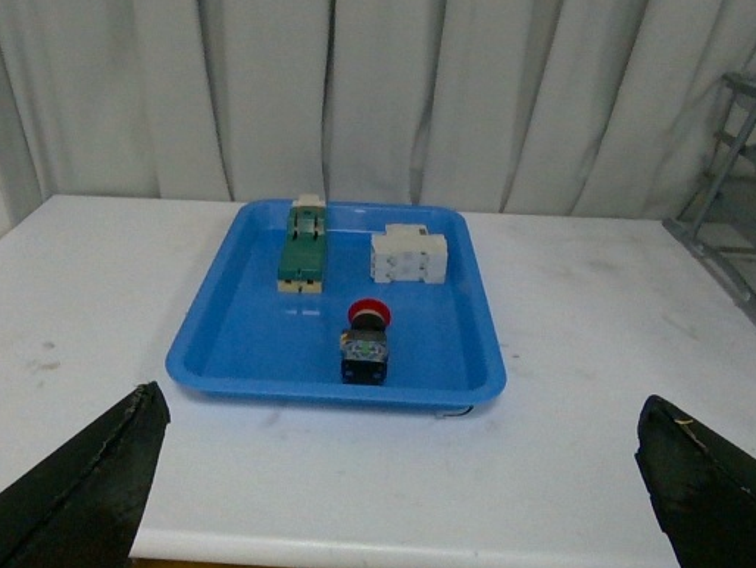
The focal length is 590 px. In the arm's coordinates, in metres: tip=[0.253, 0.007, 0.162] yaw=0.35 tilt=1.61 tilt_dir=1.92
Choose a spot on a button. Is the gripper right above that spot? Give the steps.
Button: at (368, 342)
Spot straight below the gripper: below the picture
Error right in the picture ≈ 0.022 m
Error up in the picture ≈ 0.318 m
Picture right, in the arm's axes = (cos(yaw), sin(yaw)) = (cos(0.35), sin(0.35)) = (0.939, 0.343)
Picture up, in the arm's axes = (-sin(yaw), cos(yaw)) = (-0.343, 0.939)
Move = error right × picture right + error up × picture up = 0.022 × (0.939, 0.343) + 0.318 × (-0.343, 0.939) = (-0.088, 0.306) m
Target = tip + move = (0.253, 0.007) + (-0.088, 0.306) = (0.165, 0.313) m
Distance to move = √((-0.088)² + 0.306²) = 0.318 m
Lined up (within 0.02 m)? 0.318 ≥ 0.02, so no
